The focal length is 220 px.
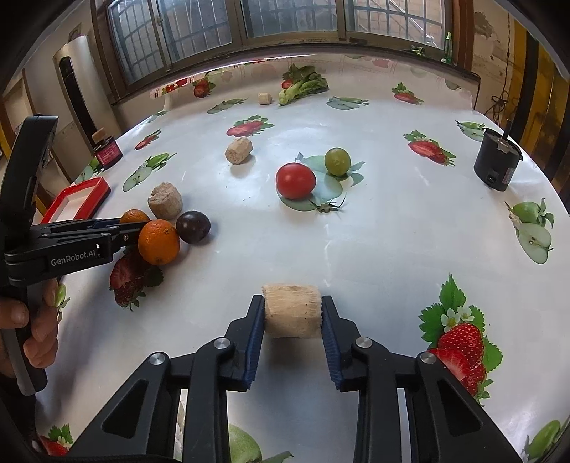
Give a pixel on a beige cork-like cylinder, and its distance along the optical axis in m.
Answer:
(292, 313), 0.104 m

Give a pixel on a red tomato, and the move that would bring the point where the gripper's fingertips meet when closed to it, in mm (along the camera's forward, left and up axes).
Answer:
(295,180), offset (41, -3, 88)

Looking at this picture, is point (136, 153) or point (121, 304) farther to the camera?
point (136, 153)

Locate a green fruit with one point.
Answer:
(337, 161)

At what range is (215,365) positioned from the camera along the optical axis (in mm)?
63

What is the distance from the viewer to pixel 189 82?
0.39 meters

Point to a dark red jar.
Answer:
(108, 152)

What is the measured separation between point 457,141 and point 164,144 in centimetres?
50.8

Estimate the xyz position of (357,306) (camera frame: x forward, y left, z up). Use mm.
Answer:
(128, -41, -37)

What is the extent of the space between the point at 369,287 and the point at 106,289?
0.23 m

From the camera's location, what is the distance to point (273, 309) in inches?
4.18

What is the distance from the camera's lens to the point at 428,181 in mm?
191

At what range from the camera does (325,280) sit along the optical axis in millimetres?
140

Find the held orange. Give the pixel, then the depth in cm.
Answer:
(133, 214), 15.9 cm

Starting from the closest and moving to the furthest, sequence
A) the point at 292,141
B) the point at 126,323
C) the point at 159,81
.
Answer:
the point at 126,323, the point at 292,141, the point at 159,81

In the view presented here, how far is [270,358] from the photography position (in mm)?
114

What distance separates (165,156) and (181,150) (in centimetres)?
3.0

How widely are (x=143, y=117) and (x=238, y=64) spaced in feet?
5.54

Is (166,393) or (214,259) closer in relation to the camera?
(166,393)

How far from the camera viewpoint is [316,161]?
0.22 metres

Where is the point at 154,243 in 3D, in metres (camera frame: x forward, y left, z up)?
(0.141, 0.101, 0.001)

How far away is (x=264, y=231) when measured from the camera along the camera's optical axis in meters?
0.17

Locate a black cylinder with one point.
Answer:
[497, 164]
